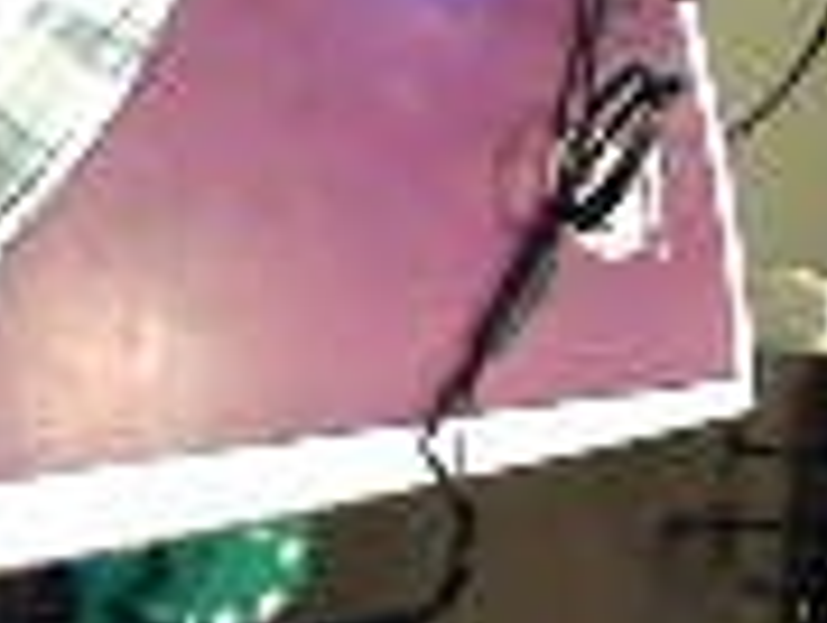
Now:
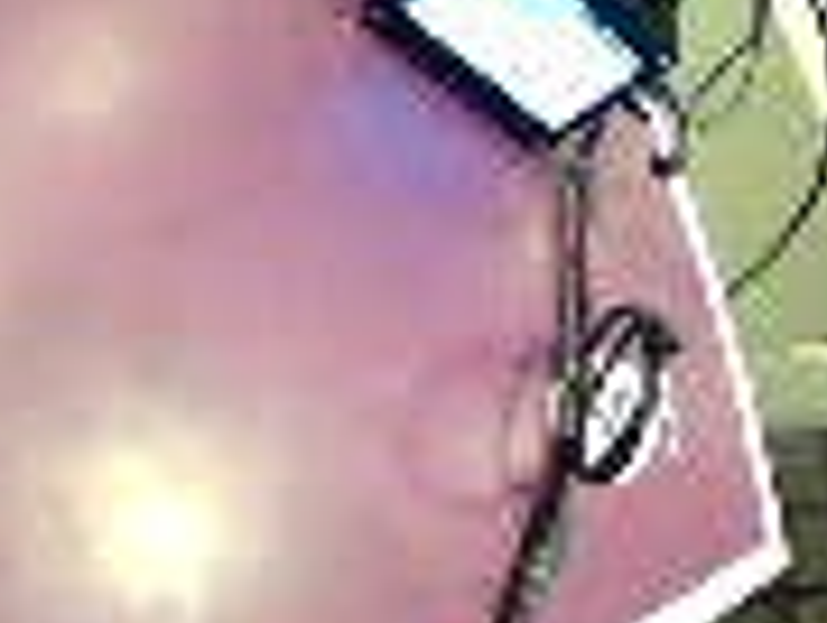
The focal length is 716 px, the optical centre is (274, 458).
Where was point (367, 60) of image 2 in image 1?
out of view
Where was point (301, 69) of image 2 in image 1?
out of view
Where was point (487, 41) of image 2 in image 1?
out of view
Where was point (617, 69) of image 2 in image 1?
out of view
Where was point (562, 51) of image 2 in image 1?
out of view
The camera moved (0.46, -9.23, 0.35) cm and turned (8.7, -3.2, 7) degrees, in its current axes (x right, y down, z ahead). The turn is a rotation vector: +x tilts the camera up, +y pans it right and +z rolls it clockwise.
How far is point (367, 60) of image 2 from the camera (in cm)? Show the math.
Match in image 1: out of view, so can't triangulate
Depth ≈ 35.2 cm
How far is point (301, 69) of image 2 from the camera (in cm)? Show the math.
Match in image 1: out of view, so can't triangulate
Depth ≈ 33.1 cm
